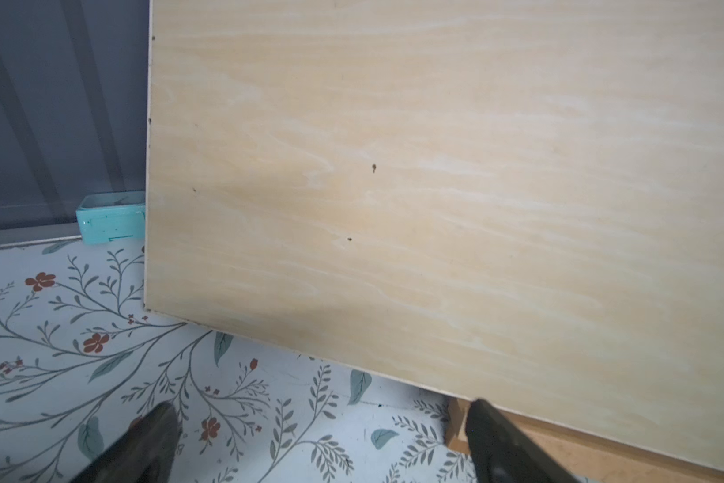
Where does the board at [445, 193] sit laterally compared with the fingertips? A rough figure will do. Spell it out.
right by seven centimetres
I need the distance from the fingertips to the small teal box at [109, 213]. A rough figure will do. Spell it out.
twenty-seven centimetres
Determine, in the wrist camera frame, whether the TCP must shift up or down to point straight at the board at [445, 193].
up
